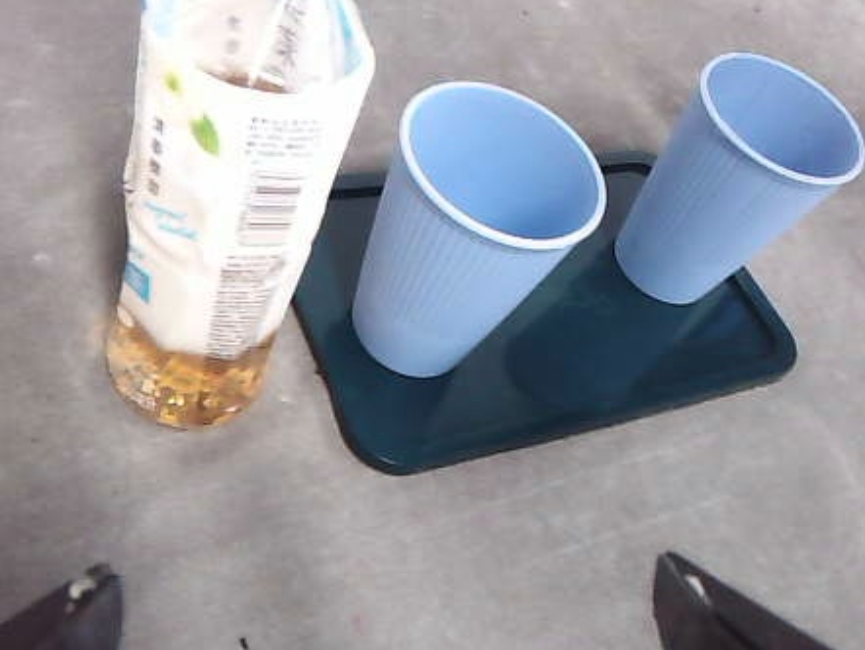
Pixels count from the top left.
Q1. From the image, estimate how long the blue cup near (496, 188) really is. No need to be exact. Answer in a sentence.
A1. The object referred to as the blue cup near (496, 188) is roughly 5 inches long.

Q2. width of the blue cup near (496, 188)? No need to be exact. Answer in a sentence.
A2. The width across the blue cup near (496, 188) works out to 3 inches.

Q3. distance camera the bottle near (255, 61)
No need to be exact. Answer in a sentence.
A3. The distance between the camera and the bottle near (255, 61) comes out to 9 inches.

